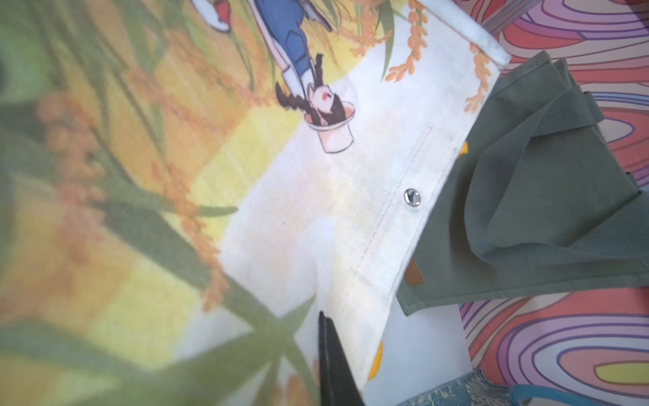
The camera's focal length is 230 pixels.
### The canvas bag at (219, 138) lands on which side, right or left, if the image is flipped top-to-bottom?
Left.

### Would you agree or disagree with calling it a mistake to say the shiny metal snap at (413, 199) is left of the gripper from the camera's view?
Agree.

